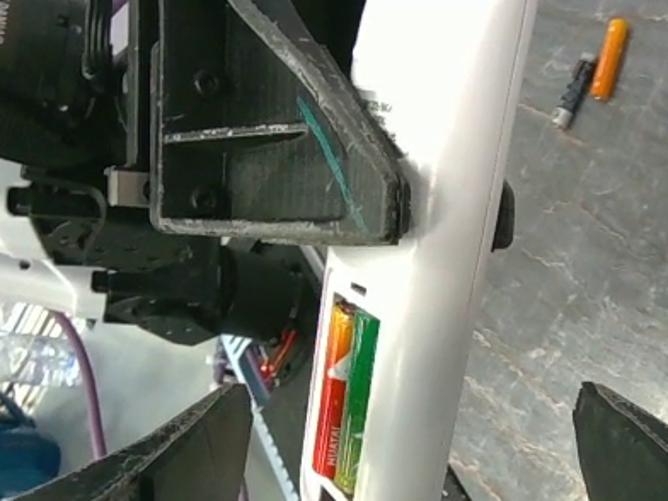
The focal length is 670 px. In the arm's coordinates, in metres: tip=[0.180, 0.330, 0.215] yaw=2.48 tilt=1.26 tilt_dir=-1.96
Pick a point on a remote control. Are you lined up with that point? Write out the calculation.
Remote control: pixel (431, 212)
Where the gripper would land, going straight down: (409, 396)
Offset right in the picture ~ 0.024 m
Offset up in the picture ~ 0.030 m
Picture right, in the arm's axes = (cos(yaw), sin(yaw)) = (cos(2.48), sin(2.48)) = (-0.789, 0.614)
Picture up, in the arm's axes = (-sin(yaw), cos(yaw)) = (-0.614, -0.789)
Move = offset right * picture right + offset up * picture up = 0.024 * (-0.789, 0.614) + 0.030 * (-0.614, -0.789) = (-0.037, -0.009) m
Goal = tip + move = (0.180, 0.330) + (-0.037, -0.009) = (0.143, 0.321) m
Distance to move = sqrt((-0.037)**2 + (-0.009)**2) = 0.038 m
Lined up (within 0.02 m)? 0.038 >= 0.02, so no
